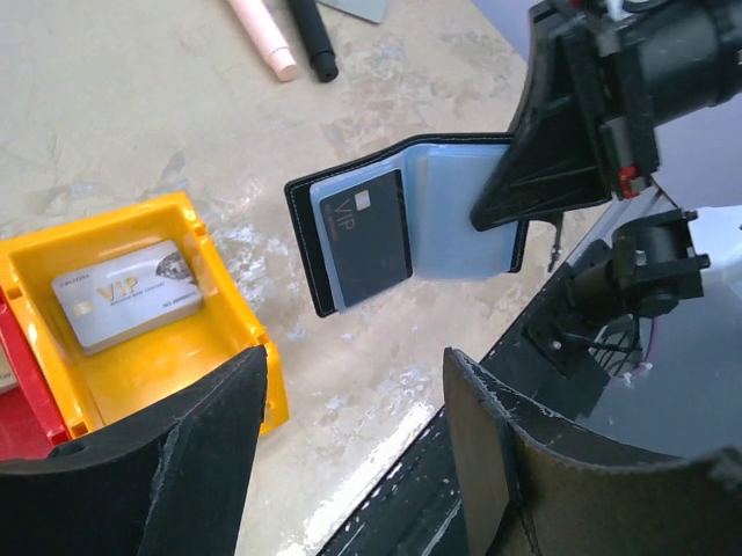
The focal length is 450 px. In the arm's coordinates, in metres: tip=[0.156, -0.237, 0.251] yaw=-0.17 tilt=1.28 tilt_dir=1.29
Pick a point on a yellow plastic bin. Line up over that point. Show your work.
Yellow plastic bin: pixel (99, 388)
Spot straight below the gripper: (256, 429)
Gap right in the picture ≈ -0.113 m
Gap up in the picture ≈ 0.023 m
Picture right, in the arm's axes = (cos(yaw), sin(yaw)) = (cos(-0.17), sin(-0.17)) = (0.986, -0.169)
Picture up, in the arm's axes = (-sin(yaw), cos(yaw)) = (0.169, 0.986)
Move = gap right * picture right + gap up * picture up = -0.113 * (0.986, -0.169) + 0.023 * (0.169, 0.986) = (-0.108, 0.042) m
New position = tip + move = (0.156, -0.237) + (-0.108, 0.042) = (0.048, -0.195) m
Length of the move = sqrt((-0.108)^2 + 0.042^2) = 0.116 m
Lined up to begin with (within 0.02 m)? 0.116 >= 0.02, so no
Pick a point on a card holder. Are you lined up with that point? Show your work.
Card holder: pixel (379, 219)
Spot straight below the gripper: (256, 429)
Gap right in the picture ≈ 0.043 m
Gap up in the picture ≈ 0.111 m
Picture right, in the arm's axes = (cos(yaw), sin(yaw)) = (cos(-0.17), sin(-0.17)) = (0.986, -0.169)
Picture up, in the arm's axes = (-sin(yaw), cos(yaw)) = (0.169, 0.986)
Move = gap right * picture right + gap up * picture up = 0.043 * (0.986, -0.169) + 0.111 * (0.169, 0.986) = (0.061, 0.102) m
New position = tip + move = (0.156, -0.237) + (0.061, 0.102) = (0.217, -0.135) m
Length of the move = sqrt(0.061^2 + 0.102^2) = 0.119 m
Lined up (within 0.02 m)? 0.119 >= 0.02, so no
